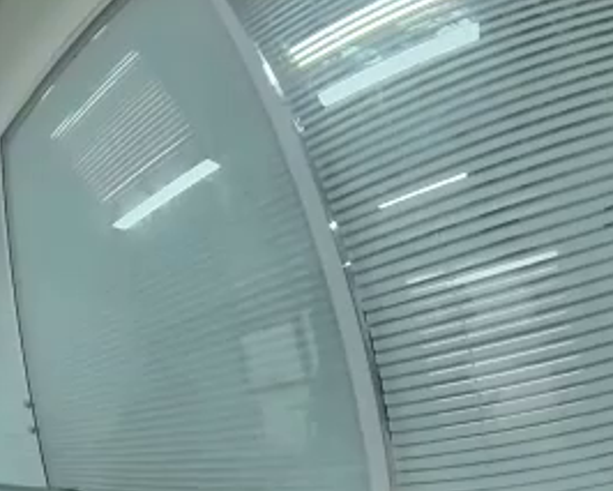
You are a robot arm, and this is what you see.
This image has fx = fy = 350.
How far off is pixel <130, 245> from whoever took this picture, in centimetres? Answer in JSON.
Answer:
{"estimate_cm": 76.2}
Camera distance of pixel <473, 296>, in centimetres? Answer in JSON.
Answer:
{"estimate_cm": 52.6}
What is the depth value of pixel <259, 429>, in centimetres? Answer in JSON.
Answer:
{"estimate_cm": 58.2}
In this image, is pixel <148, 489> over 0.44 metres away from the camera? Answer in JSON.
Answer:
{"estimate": true}
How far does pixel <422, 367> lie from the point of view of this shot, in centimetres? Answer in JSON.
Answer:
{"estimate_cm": 52.7}
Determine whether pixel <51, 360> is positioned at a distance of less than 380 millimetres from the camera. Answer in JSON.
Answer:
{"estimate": false}
